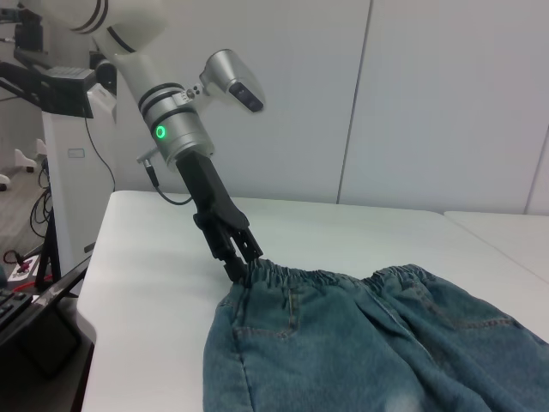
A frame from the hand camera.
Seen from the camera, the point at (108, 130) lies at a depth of 1559 mm.
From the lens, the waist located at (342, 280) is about 563 mm away.
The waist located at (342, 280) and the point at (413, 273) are 85 mm apart.
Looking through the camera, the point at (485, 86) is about 891 mm away.
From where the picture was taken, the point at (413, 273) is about 584 mm away.
